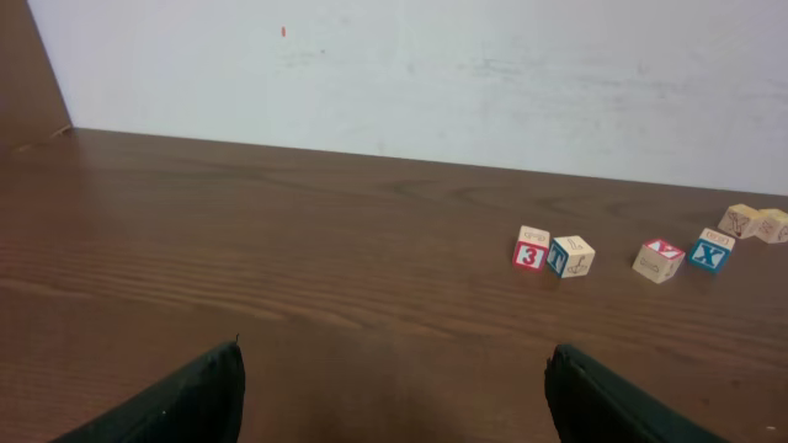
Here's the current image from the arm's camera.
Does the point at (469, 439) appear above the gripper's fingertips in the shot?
no
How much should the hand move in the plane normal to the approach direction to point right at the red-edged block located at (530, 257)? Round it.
right: 13 cm, then down: 13 cm
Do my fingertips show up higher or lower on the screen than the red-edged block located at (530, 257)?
lower
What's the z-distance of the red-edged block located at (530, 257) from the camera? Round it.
~39 cm
